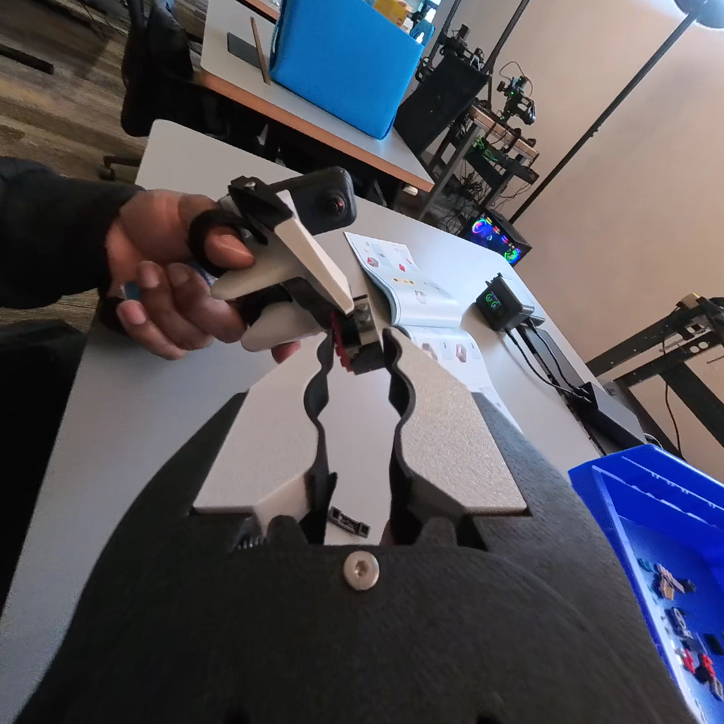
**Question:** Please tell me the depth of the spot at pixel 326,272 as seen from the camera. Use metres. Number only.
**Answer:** 0.144

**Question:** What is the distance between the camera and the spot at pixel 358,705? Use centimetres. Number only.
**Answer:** 3.8

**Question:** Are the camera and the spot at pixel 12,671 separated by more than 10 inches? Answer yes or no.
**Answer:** No

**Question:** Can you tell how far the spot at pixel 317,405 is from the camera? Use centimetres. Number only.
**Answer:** 10.4

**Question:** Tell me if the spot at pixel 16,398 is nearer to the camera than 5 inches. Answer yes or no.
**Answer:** No

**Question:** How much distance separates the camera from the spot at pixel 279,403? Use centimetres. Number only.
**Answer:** 9.0

